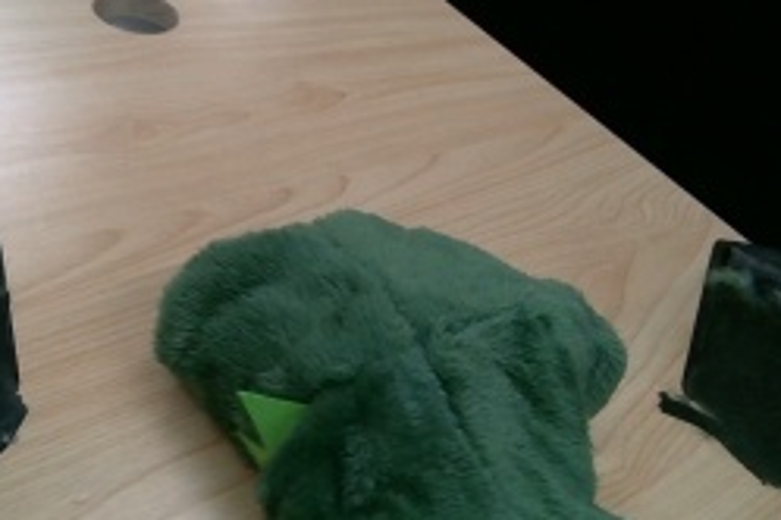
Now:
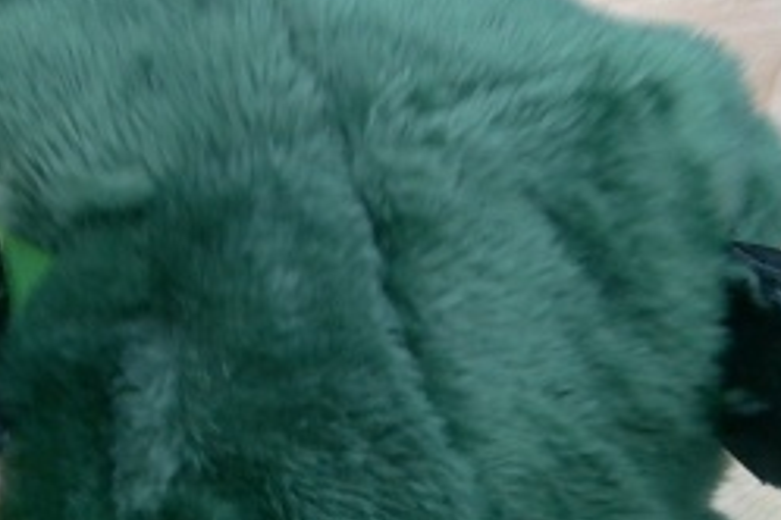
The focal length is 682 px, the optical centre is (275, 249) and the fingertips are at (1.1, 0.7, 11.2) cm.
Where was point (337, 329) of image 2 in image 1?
[434, 423]
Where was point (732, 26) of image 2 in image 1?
[598, 241]
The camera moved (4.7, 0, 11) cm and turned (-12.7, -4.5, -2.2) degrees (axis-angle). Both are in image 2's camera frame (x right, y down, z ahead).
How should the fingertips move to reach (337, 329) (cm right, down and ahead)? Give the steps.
In image 1: (434, 423)
Lens distortion: small
With the camera's turn undone = (434, 423) rotated by (12.7, 4.5, 2.2) degrees = (482, 277)
Parallax in x = 482 - 337 = 145 px
Pixels from centre = 482 - 275 = 207 px
Depth = (focal length · move right - pixels from centre · move ahead) / parallax = (682 · 4.7 - 207 · 11) / 145 = (3205.4 - 2277) / 145 = 928.4 / 145 = 6.4 cm
Right of the camera = (x - centre x) · depth / focal length = (337 - 275) · 6.4 / 682 = 0.6 cm
Down from the camera = (y - centre y) · depth / focal length = (329 - 249) · 6.4 / 682 = 0.8 cm
Offset = (right, down, depth) - fingertips = (0.6, 0.8, 6.4) - (1.1, 0.7, 11.2) = (-0.5, 0.1, -4.8) cm
Would the fingertips close on that exact spot? maybe
